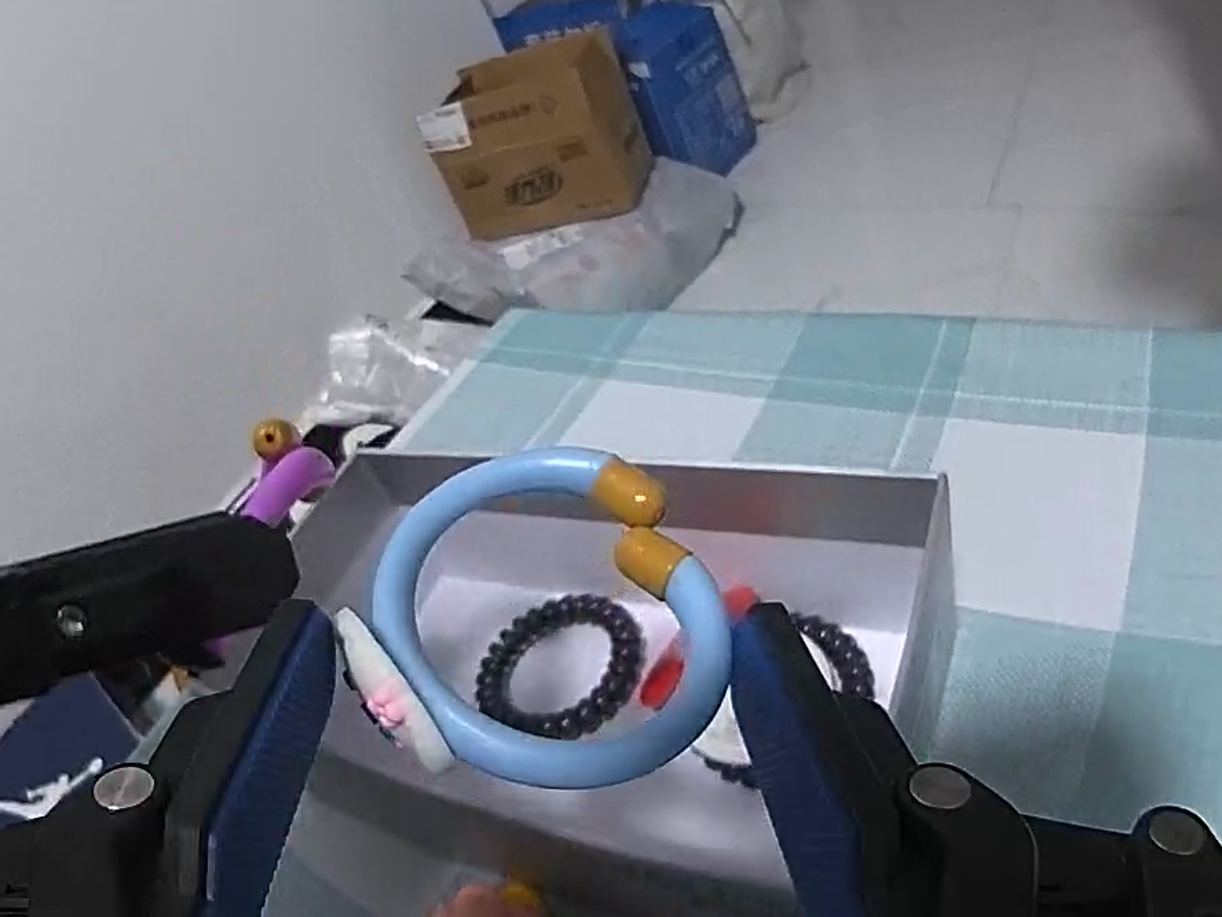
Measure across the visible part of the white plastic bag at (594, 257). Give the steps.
Physical size ≈ 44.0 cm
Endpoints: (456, 309), (738, 205)
Size in pixels = √((738 − 456)² + (309 − 205)²) = 301 px
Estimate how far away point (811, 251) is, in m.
1.137
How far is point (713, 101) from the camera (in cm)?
132.6
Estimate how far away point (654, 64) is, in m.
1.216
